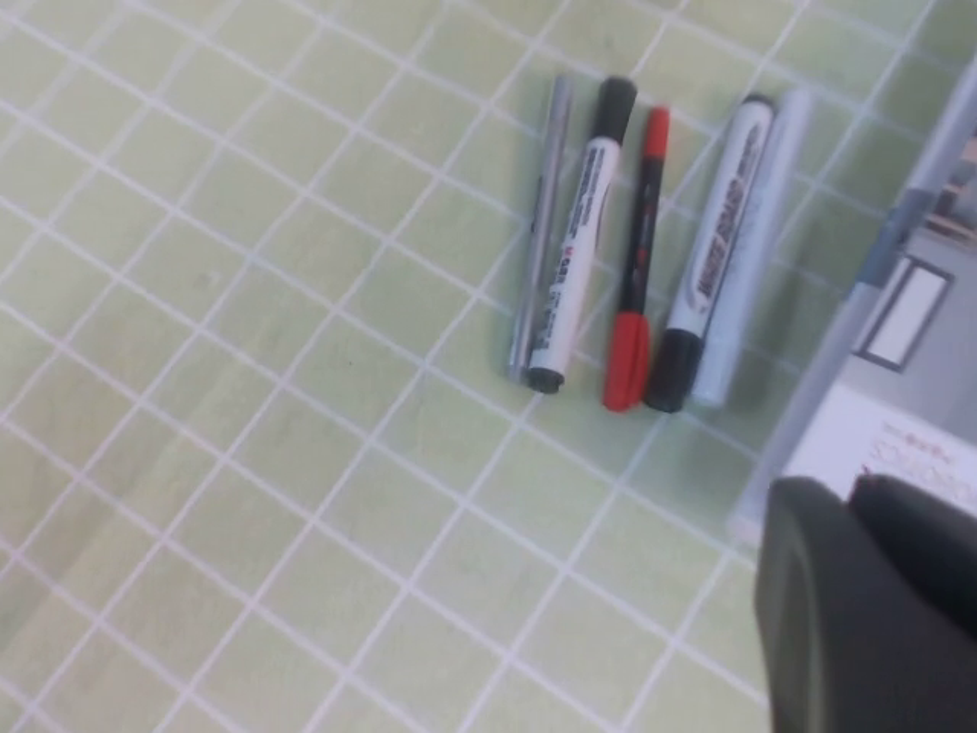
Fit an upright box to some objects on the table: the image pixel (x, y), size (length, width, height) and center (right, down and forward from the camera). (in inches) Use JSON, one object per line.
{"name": "white marker", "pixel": [672, 377], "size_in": [5.6, 0.7, 0.6], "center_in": [3.6, -1.9, 15.3]}

